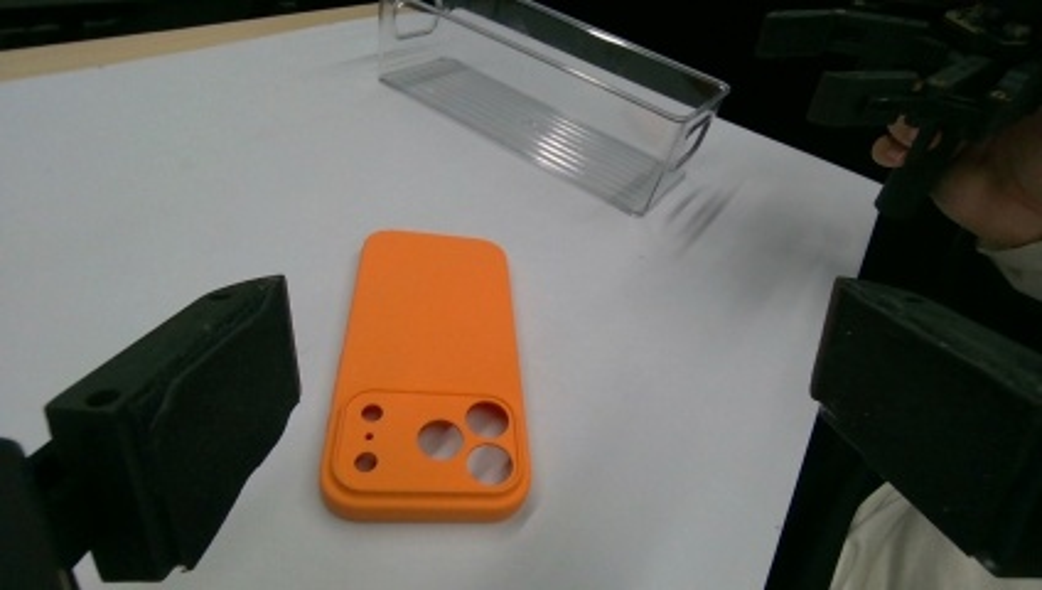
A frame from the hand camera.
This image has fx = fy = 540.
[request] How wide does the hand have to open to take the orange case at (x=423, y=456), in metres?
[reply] 0.074
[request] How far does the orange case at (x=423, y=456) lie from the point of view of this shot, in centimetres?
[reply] 19.1
